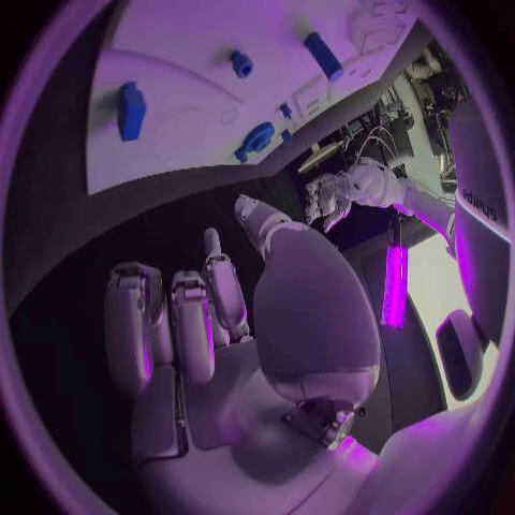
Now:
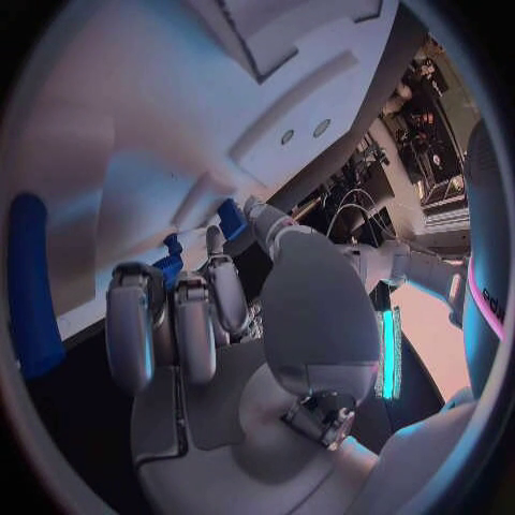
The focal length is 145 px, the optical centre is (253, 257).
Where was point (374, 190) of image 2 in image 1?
[395, 145]
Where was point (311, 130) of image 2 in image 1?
[360, 74]
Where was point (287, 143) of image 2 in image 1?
[350, 76]
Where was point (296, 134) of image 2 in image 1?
[354, 74]
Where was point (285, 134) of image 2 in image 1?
[351, 72]
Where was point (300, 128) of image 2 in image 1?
[357, 71]
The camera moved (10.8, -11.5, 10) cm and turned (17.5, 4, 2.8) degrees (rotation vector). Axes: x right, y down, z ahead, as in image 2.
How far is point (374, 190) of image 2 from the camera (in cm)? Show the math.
Same point in image 1: (395, 145)
Lens distortion: too large to triangulate
Depth by eye ~ 100.4 cm
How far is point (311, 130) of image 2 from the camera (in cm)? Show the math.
Same point in image 1: (360, 74)
Lens distortion: too large to triangulate
Depth by eye ~ 11.1 cm
